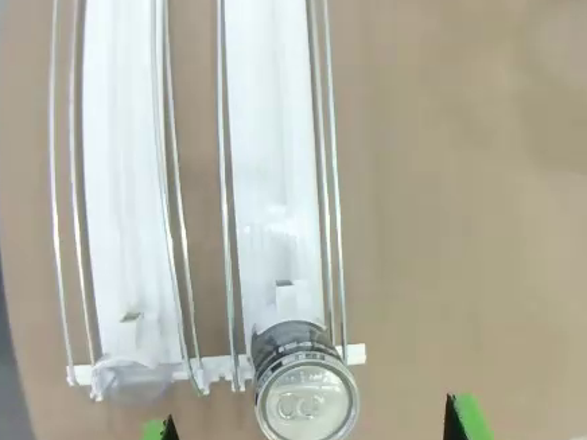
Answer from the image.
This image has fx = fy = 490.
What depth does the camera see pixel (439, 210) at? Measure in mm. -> I'd estimate 397mm.
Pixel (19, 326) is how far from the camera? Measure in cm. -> Maybe 36.1cm.
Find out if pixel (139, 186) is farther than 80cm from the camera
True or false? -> false
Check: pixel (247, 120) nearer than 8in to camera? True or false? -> false
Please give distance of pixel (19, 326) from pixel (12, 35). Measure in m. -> 0.249m
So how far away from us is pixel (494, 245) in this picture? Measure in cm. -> Depth: 40.3cm.
